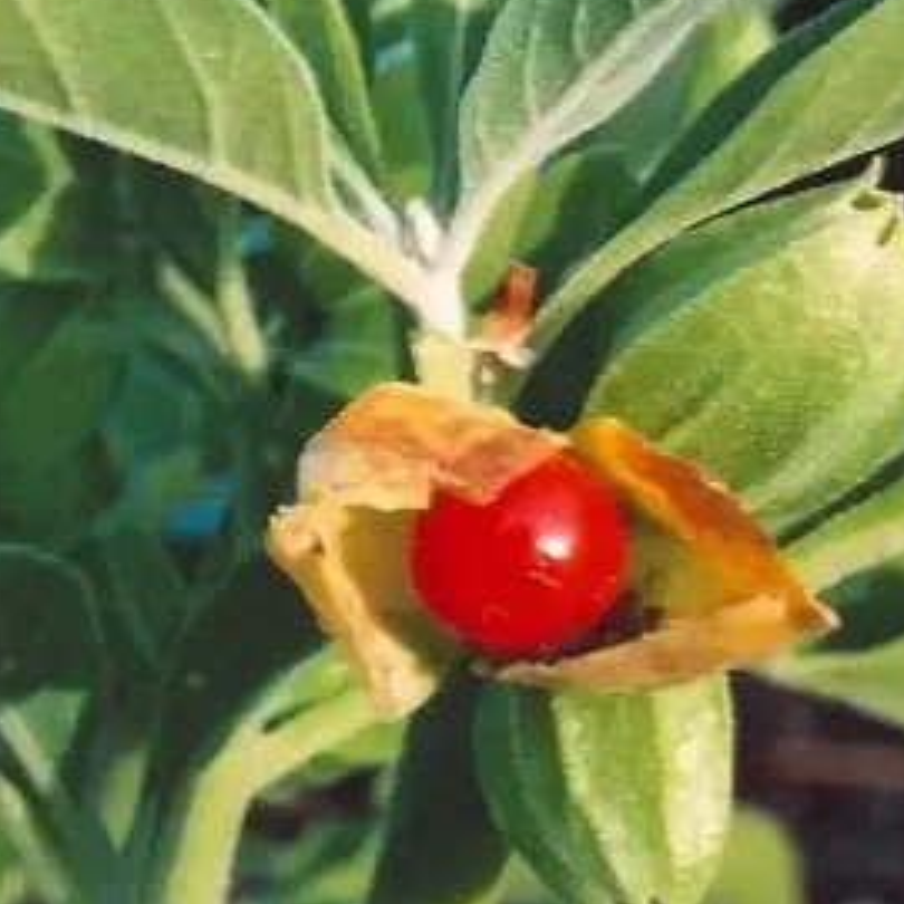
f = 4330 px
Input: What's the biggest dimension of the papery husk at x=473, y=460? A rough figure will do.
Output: 18 millimetres
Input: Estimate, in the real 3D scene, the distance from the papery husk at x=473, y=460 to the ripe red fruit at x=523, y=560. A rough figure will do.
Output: 4 millimetres
